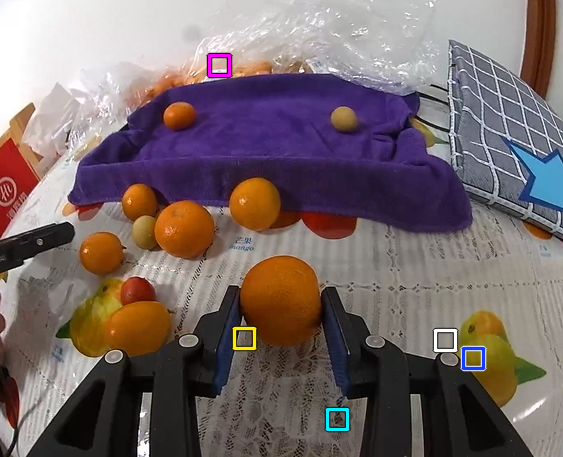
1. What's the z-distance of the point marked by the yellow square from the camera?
5.0 in.
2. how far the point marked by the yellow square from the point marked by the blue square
5.1 in.
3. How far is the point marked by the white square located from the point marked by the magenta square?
19.0 in.
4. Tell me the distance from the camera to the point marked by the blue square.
3.8 in.
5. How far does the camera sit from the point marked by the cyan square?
3.6 in.
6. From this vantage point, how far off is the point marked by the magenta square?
14.7 in.
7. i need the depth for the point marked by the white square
4.2 in.
